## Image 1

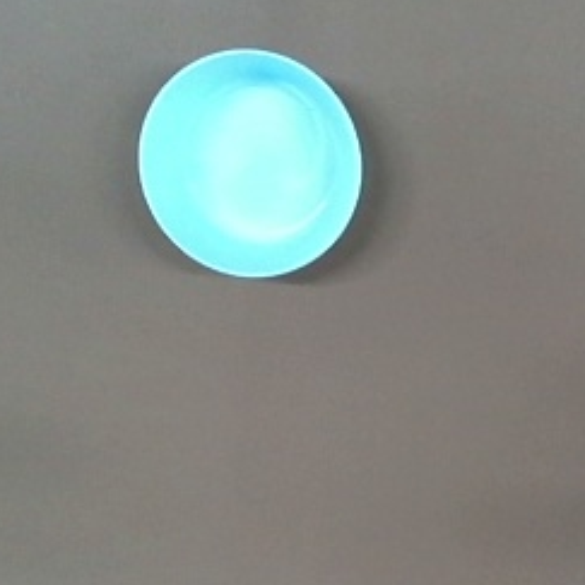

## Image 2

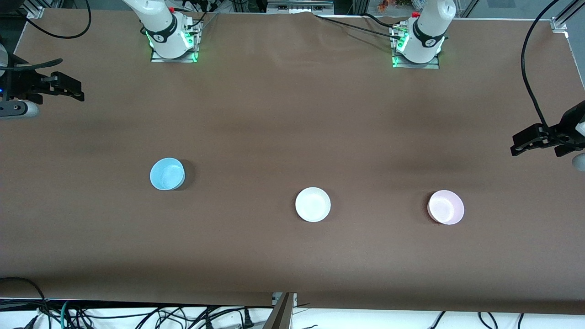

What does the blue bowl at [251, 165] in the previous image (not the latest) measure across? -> About 12.3 cm across.
